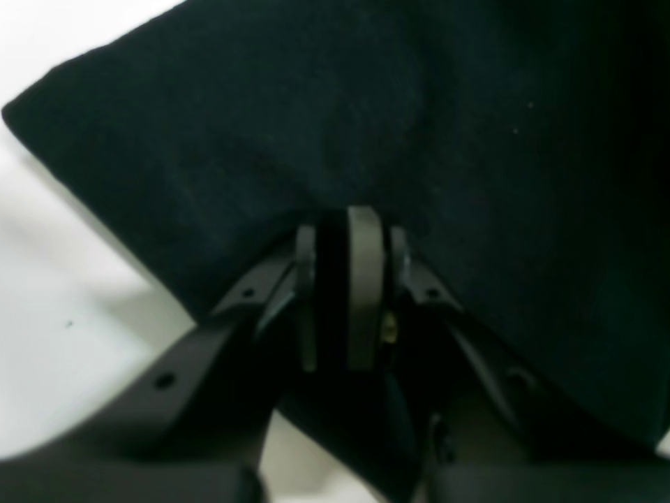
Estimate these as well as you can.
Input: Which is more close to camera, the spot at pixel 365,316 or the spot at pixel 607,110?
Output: spot at pixel 365,316
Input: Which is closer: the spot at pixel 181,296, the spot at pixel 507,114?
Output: spot at pixel 181,296
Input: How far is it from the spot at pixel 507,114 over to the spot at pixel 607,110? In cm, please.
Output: 5
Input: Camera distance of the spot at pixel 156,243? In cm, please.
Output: 12
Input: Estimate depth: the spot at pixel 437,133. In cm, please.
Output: 13
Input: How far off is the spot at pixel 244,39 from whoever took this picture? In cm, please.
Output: 13
